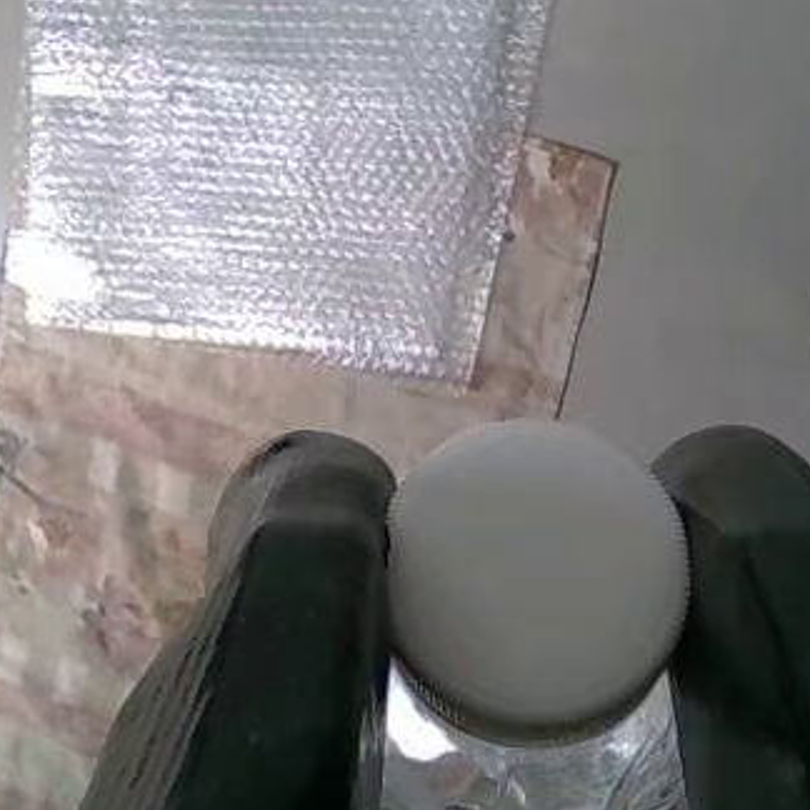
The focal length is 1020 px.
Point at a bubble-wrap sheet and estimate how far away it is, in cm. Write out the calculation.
Position in the image: (281, 73)
Edge pixels: (26, 74), (520, 136)
Span in the image = sqrt((520 - 26)^2 + (136 - 74)^2) = 498 px
Actual span ≈ 31.5 cm
Depth = focal length * actual span / span in the image = 1020 * 31.5 / 498 = 64.5 cm
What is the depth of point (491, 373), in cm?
63.6
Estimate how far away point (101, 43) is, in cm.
62.0
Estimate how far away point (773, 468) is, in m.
0.087
